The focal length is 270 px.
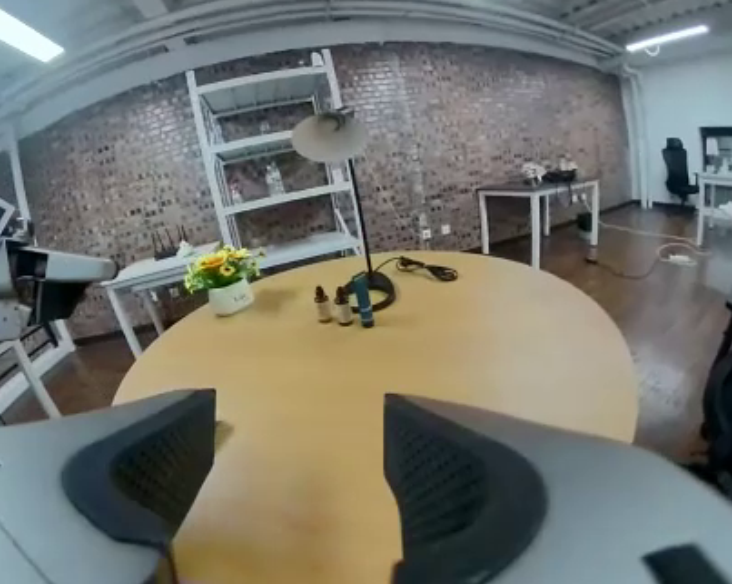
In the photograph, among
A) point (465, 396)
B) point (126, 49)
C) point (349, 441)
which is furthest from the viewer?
point (126, 49)

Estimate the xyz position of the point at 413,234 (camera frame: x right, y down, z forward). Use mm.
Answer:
(494, -579, 2818)

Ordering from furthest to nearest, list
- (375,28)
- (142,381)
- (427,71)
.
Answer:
1. (427,71)
2. (375,28)
3. (142,381)

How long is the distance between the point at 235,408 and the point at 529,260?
3.058 meters

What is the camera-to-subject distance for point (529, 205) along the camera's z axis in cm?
320.8

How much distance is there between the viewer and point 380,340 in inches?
20.23

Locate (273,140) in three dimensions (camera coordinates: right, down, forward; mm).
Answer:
(-590, -1017, 1591)

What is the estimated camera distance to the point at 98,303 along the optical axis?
2.011 m

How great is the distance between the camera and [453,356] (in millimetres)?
443

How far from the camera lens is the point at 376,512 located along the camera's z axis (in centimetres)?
23.2

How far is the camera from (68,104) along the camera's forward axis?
4.152 ft

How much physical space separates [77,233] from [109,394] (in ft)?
5.594

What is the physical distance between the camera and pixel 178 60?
5.101 ft

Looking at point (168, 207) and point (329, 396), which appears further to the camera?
point (168, 207)

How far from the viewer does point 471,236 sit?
304.5cm

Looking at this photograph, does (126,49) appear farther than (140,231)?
No

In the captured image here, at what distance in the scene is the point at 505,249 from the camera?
3115mm

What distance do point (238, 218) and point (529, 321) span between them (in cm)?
237.4

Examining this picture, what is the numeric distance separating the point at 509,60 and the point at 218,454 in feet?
13.809

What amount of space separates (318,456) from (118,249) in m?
2.869

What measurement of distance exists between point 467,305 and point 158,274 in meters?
1.817

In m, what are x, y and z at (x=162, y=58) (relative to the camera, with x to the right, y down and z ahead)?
(-1.722, -2.096, 1.489)

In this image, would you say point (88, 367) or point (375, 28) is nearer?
point (88, 367)
